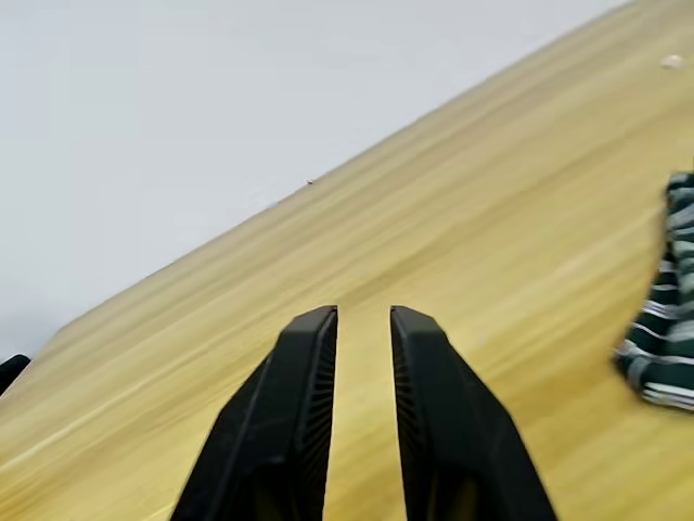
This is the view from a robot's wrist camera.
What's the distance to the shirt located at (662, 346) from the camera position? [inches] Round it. Maybe 7 in.
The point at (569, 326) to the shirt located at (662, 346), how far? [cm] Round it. ~5 cm
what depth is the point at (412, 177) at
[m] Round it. Maybe 0.54 m.
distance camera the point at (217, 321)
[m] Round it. I'd say 0.43 m.
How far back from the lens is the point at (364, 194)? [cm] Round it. 57 cm.
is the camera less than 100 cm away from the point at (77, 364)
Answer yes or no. yes
